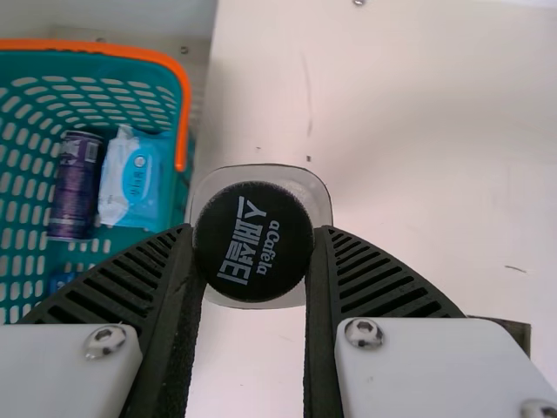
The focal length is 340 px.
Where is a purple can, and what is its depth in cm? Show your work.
Pixel: (74, 202)
Opposite edges: (68, 240), (86, 132)
Size in the image = sqrt((86 - 68)^2 + (240 - 132)^2) = 109 px
Real size ≈ 15.0 cm
Distance = focal length * real size / size in the image = 340 * 15.0 / 109 = 46.8 cm
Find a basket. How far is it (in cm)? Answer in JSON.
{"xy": [61, 86], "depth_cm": 41.1}
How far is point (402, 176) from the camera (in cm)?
38.1
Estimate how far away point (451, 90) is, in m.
0.397
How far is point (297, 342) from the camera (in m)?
0.354
